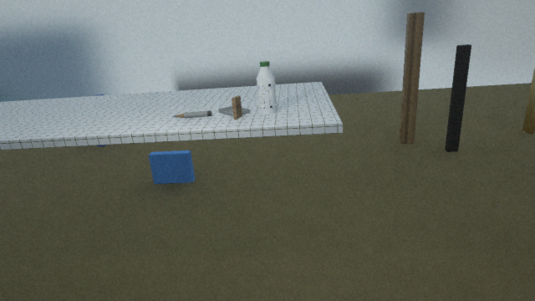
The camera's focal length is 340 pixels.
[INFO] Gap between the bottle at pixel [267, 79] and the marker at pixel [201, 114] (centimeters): 15.3
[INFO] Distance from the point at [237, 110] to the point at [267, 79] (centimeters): 13.0
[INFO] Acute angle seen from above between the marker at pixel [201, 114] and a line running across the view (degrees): 3
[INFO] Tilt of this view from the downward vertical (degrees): 70
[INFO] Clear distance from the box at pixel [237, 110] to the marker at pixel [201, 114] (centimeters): 9.1
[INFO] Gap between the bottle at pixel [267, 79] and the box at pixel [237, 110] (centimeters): 5.9
